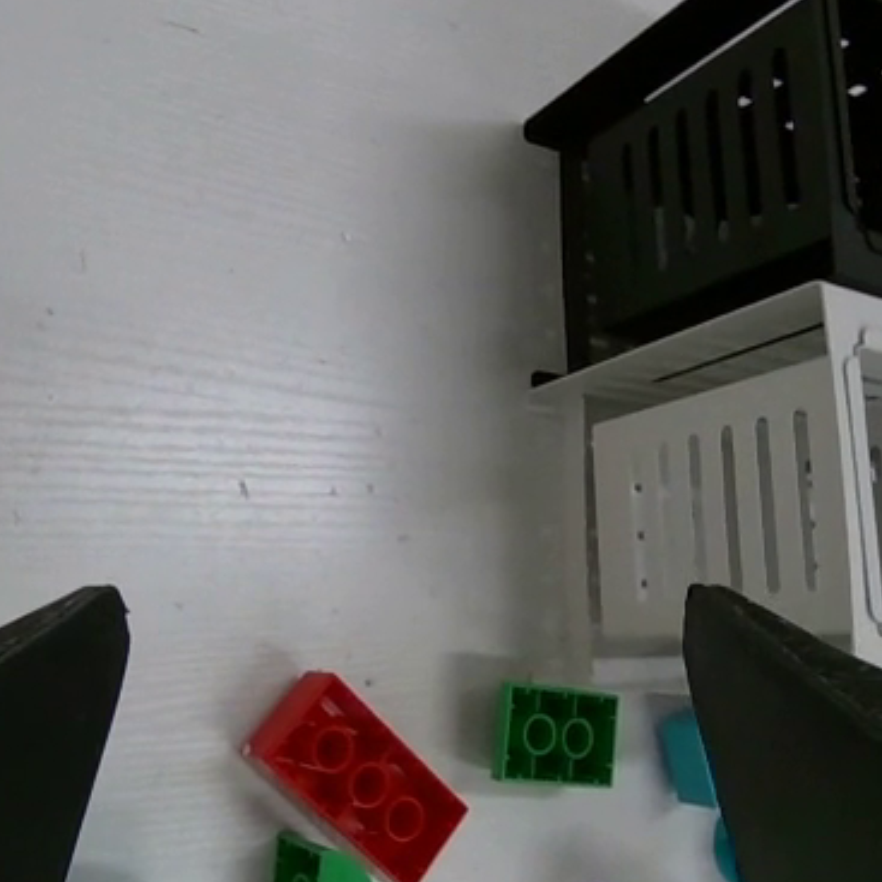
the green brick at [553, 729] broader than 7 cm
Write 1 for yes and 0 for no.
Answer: 0
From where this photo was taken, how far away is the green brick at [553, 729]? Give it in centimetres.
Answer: ~31 cm
